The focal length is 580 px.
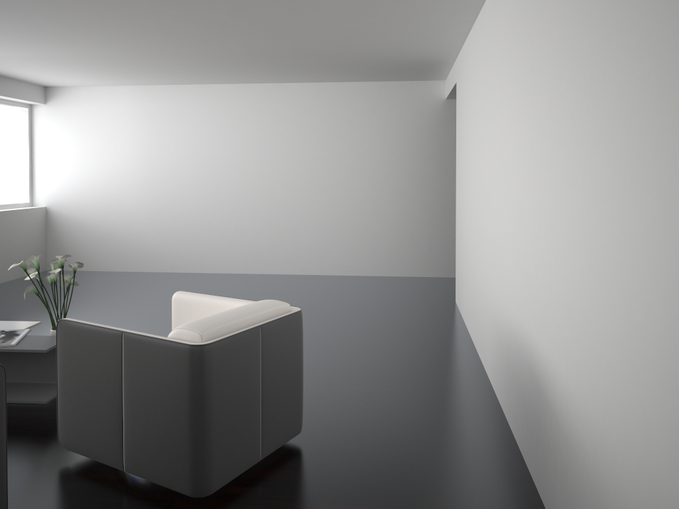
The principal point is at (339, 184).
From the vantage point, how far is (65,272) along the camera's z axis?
25.5ft

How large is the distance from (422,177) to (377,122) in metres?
0.90

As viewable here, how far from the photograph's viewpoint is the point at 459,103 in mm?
5710

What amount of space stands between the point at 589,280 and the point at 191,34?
13.2 ft

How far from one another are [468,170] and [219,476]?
3282mm

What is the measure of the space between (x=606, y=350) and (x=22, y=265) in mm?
3446

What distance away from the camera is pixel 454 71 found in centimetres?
620

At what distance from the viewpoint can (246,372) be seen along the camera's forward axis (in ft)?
8.22

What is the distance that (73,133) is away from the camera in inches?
311

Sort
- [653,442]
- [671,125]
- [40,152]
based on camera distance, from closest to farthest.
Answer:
[671,125], [653,442], [40,152]

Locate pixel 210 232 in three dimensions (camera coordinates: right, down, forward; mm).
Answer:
(-1709, 643, 7736)

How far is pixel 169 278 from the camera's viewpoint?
739 centimetres

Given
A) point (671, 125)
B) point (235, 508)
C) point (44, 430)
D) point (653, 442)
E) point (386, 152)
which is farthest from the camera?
point (386, 152)

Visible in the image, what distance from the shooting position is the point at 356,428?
3.05m

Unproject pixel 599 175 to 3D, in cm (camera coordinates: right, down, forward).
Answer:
(76, -2, 170)

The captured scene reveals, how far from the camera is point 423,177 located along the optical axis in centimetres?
744

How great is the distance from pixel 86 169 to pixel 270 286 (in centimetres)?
315

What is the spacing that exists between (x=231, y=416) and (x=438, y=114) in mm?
5576

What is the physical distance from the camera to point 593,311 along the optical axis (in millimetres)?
1757

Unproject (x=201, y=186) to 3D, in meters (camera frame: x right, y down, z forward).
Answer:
(-1.83, 0.03, 7.74)

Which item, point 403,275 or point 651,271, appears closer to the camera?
point 651,271

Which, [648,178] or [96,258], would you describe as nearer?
[648,178]

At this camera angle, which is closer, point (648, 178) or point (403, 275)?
point (648, 178)
